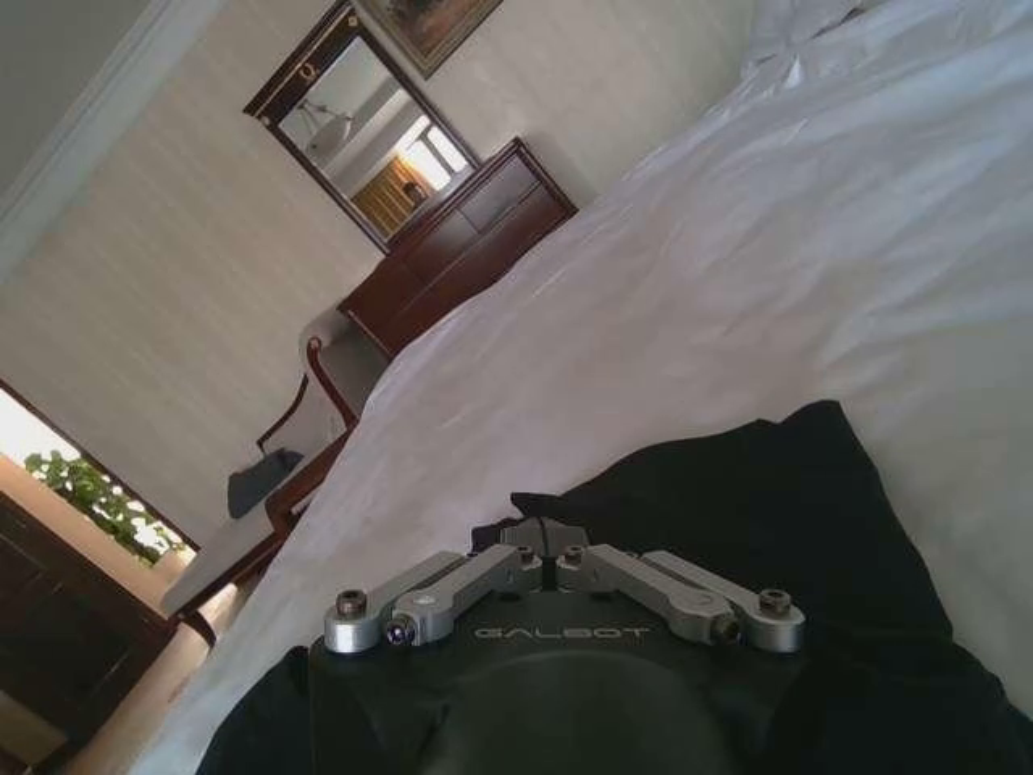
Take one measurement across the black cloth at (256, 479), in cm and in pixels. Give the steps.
Real size ≈ 45.5 cm
Opposite edges: (227, 502), (292, 451)
Apparent size = sqrt((292 - 227)^2 + (502 - 451)^2) = 83 px
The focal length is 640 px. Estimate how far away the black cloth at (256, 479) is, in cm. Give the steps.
Depth = focal length * real size / apparent size = 640 * 45.5 / 83 = 350.8 cm
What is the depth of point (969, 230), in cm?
31.3
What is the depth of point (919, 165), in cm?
39.1
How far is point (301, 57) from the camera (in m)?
3.002
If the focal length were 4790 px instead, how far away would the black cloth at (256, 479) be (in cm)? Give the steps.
Depth = focal length * real size / apparent size = 4790 * 45.5 / 83 = 2625.8 cm
